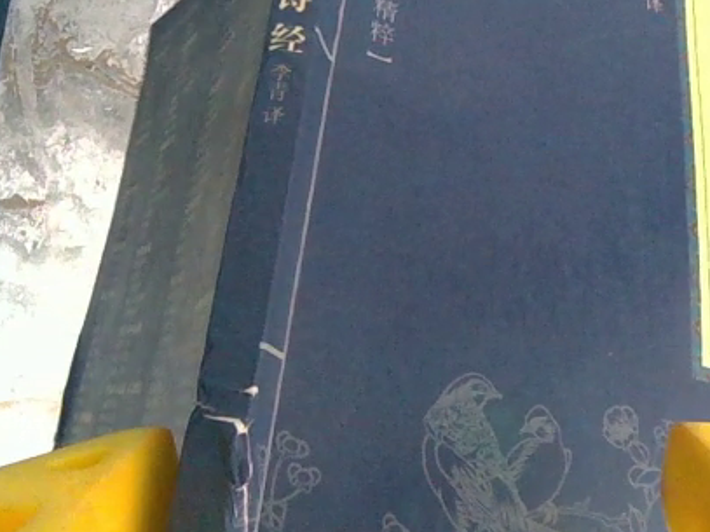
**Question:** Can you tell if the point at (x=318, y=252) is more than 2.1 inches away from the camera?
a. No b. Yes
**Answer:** b. Yes

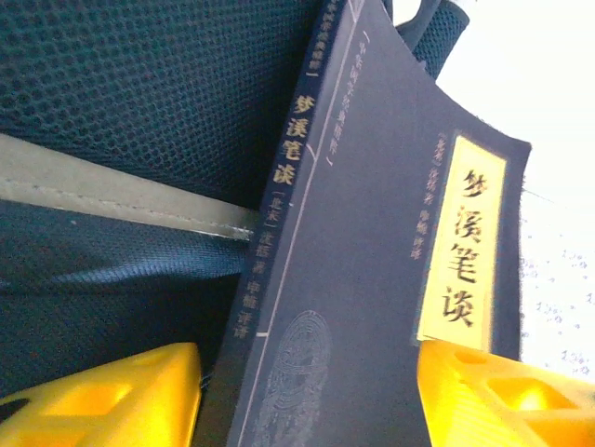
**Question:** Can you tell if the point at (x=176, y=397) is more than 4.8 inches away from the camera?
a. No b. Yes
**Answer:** a. No

